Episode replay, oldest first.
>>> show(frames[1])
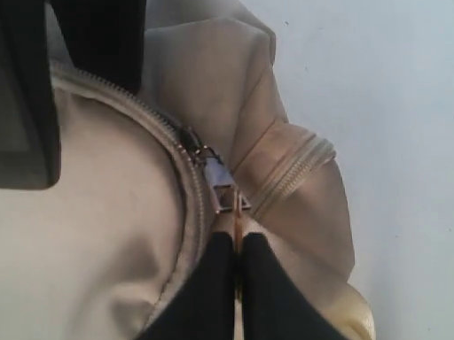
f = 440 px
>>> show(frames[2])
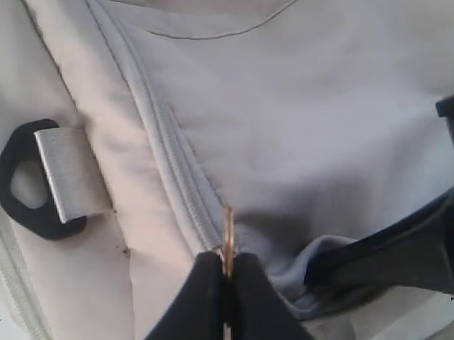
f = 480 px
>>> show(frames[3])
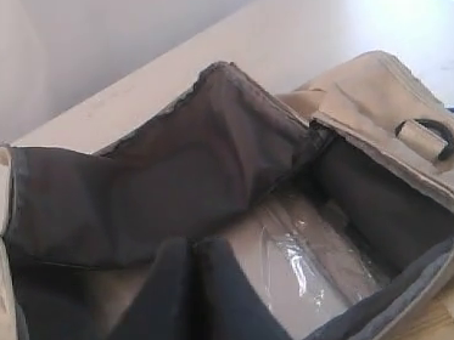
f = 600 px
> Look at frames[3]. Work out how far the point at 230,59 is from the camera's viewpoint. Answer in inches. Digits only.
35.0
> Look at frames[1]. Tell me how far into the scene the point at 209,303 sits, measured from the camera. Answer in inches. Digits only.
3.2
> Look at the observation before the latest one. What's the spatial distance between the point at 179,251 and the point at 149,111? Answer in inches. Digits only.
2.5
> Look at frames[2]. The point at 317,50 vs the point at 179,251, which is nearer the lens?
point at 179,251
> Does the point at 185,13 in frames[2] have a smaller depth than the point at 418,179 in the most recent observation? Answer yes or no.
Yes
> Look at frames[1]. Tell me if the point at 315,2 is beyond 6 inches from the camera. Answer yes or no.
Yes
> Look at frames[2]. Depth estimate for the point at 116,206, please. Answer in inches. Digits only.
8.7
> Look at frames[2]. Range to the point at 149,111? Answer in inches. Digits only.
8.4
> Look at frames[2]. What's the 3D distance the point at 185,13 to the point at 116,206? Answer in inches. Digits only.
6.7
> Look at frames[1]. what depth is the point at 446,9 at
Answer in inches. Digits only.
12.1
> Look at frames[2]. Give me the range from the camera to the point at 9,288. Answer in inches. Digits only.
7.8
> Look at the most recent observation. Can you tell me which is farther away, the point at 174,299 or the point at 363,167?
point at 363,167
